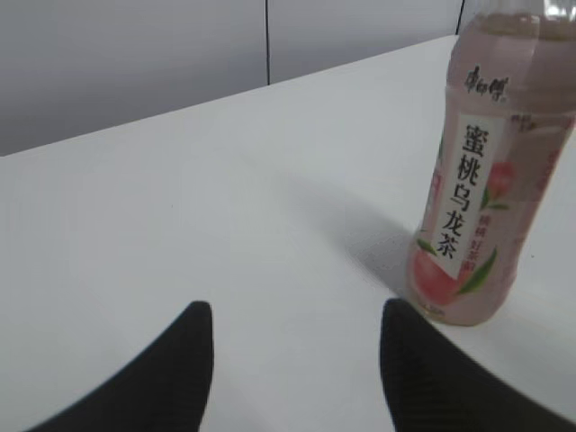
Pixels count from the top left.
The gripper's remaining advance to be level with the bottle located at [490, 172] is 11.2 cm.
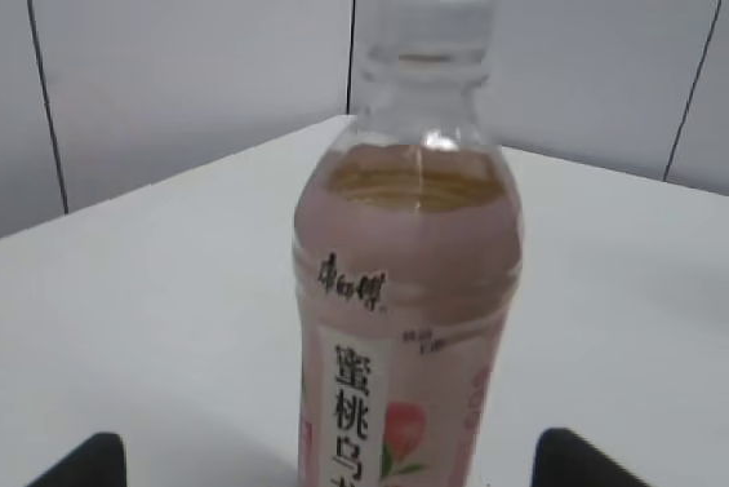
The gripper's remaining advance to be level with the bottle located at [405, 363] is 5.1 cm.
